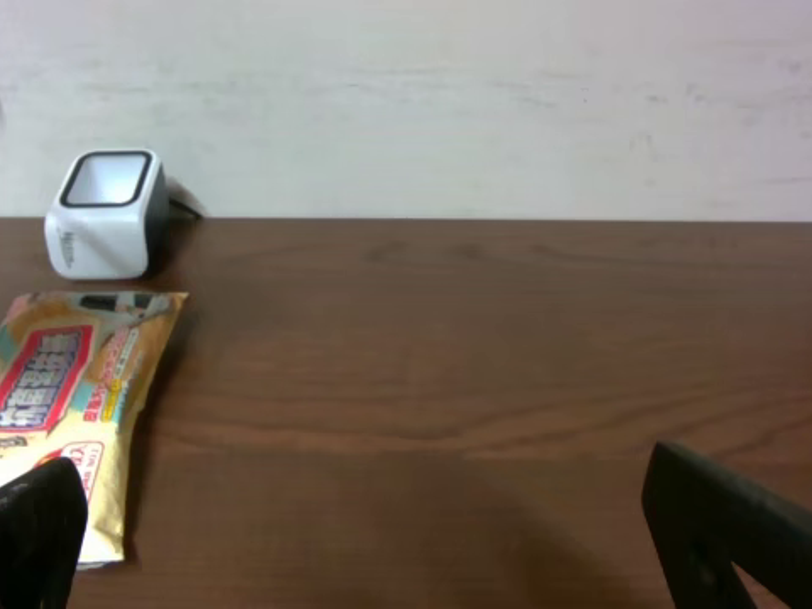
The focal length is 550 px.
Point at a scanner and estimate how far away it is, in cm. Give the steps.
Position in the image: (107, 210)
Edges: (46, 214), (170, 214)
Apparent span = 170 - 46 = 124 px
Physical span ≈ 10.9 cm
Distance from the camera = focal length × physical span / apparent span = 550 × 10.9 / 124 = 48.3 cm
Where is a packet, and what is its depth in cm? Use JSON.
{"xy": [39, 406], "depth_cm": 30.2}
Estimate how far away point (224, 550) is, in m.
0.26
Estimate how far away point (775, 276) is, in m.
0.48
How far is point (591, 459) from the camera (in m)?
0.31
